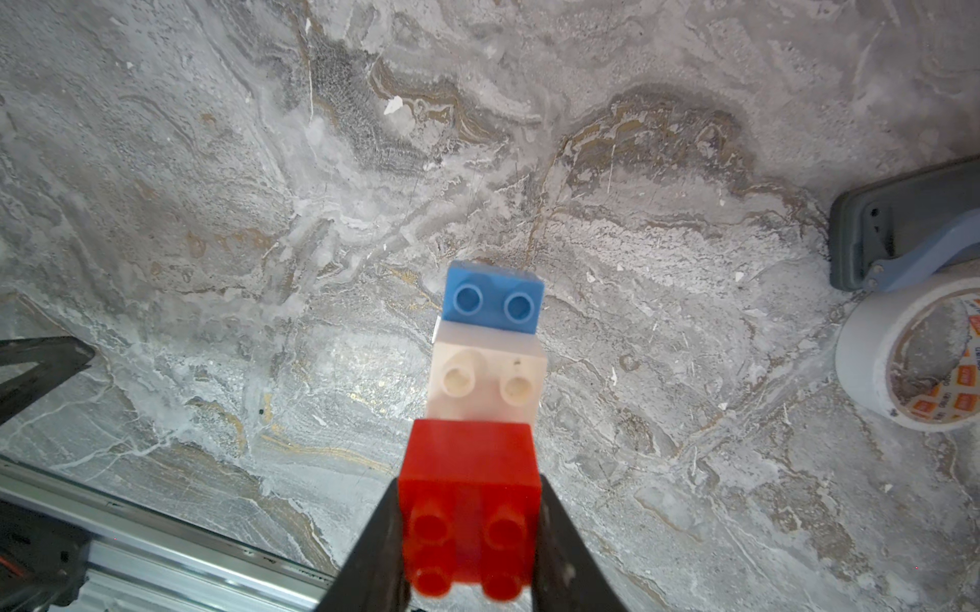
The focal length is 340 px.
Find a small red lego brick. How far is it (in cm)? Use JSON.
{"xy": [467, 479], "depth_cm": 7.5}
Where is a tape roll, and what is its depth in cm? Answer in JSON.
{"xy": [876, 328], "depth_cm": 21.3}
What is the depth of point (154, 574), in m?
0.28
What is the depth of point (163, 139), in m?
0.21
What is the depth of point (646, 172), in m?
0.21
